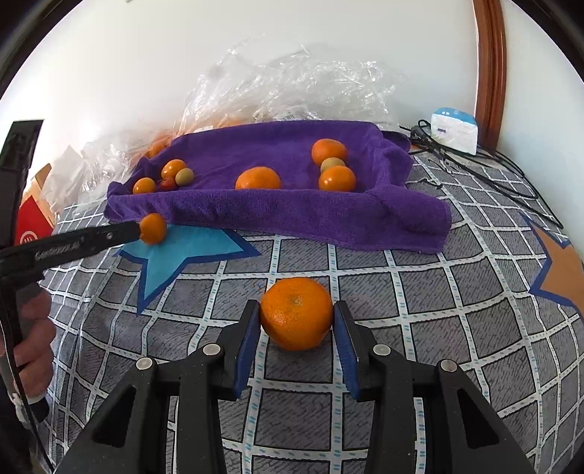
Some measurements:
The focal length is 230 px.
How much distance separates the camera from the point at (270, 329)?
[A] 4 inches
[B] 8 inches
[A] 4 inches
Give the depth of the point at (254, 414) relative to the camera.
[A] 4 inches
[B] 12 inches
[C] 8 inches
[D] 5 inches
[A] 4 inches
The point at (284, 52) and the point at (138, 337): distance?
[A] 20 inches
[B] 39 inches
[A] 20 inches
I want to know how far the point at (204, 166) is from the camera.
[A] 29 inches
[B] 19 inches
[C] 12 inches
[D] 8 inches
[C] 12 inches
Would you say the point at (345, 297) lies more than 10 inches from where the camera is?
[A] No
[B] Yes
[A] No
